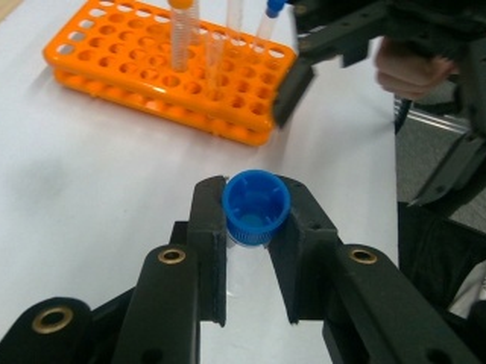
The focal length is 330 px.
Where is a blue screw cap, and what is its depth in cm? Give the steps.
Position in the image: (255, 203)
Edges: (256, 170), (256, 246)
Size in the image = 246 − 170 = 76 px
Real size ≈ 2.1 cm
Depth = focal length × real size ÷ size in the image = 330 × 2.1 ÷ 76 = 9.1 cm
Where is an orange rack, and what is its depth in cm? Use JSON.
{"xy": [123, 67], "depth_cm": 32.8}
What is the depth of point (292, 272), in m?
0.082
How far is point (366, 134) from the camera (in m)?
0.381
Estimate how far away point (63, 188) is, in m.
0.303
